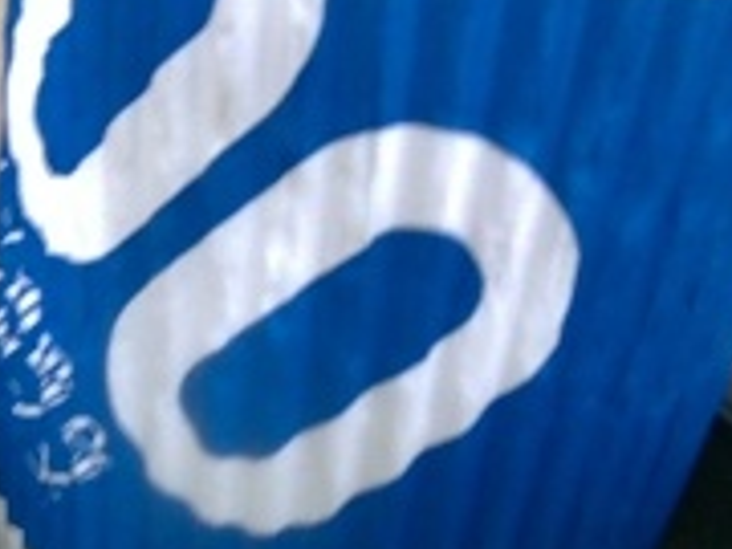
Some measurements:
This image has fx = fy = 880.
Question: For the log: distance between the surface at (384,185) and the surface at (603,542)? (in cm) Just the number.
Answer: 3.5

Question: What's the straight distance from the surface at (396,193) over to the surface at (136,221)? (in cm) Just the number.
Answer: 1.6

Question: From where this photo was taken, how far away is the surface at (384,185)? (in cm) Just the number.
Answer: 5.1

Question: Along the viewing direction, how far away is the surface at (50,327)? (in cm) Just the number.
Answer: 6.1

